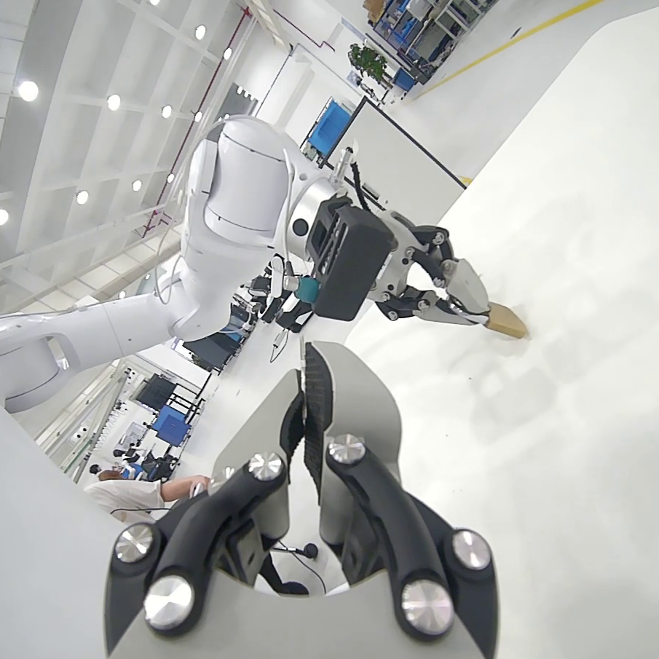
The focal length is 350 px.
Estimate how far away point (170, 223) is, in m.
6.60
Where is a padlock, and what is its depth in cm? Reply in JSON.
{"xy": [507, 320], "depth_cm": 29.3}
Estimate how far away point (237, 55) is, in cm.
535.1
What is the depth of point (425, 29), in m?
4.54
